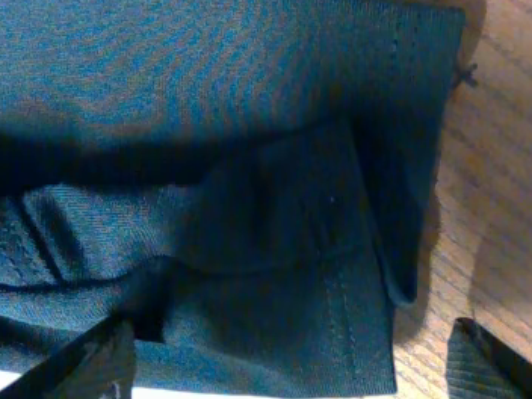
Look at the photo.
Operator: Could you tell me how far to the left or right the dark garment located at x=126, y=138 is from the fingers?
[A] left: 0.034 meters [B] right: 0.034 meters
Robot: A
Operator: How far is the dark garment located at x=126, y=138 beyond where the jaws currently end, along the gripper axis?
[A] 0.022 meters [B] 0.005 meters [C] 0.010 meters [D] 0.002 meters
Robot: A
Operator: Would you say the end effector should go up or down, in its camera view, to point directly at the dark garment located at x=126, y=138?
[A] down [B] up
Robot: B
